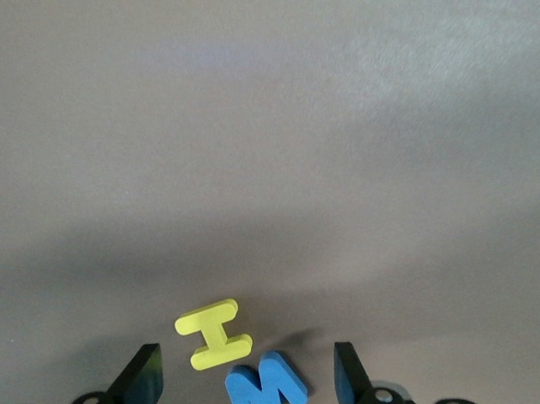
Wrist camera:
Straight-line range from the fingertips to the blue letter: 3 centimeters.
